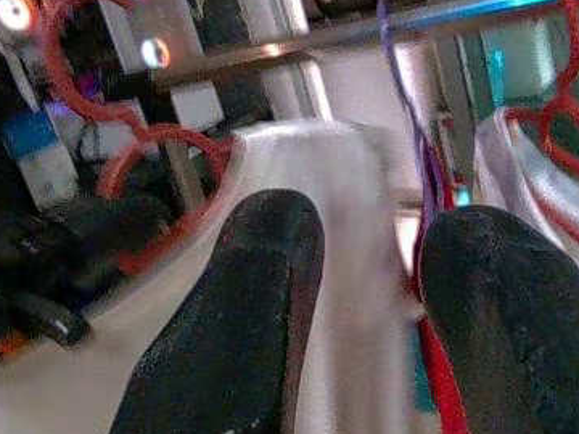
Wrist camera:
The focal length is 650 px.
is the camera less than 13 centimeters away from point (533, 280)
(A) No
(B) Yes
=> (B) Yes
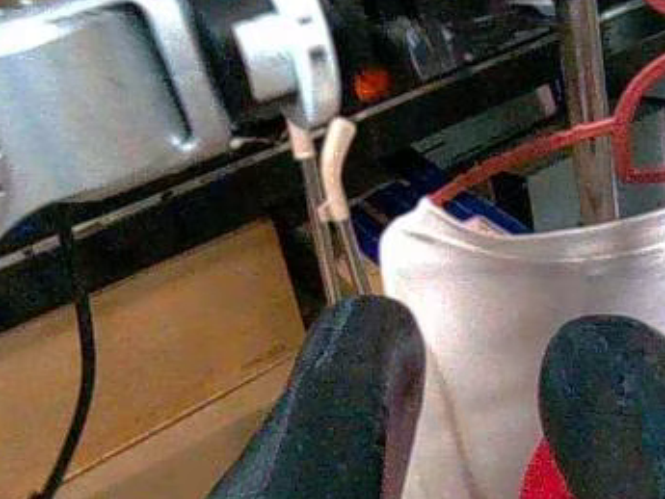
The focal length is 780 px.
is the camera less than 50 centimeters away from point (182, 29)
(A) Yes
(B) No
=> (A) Yes
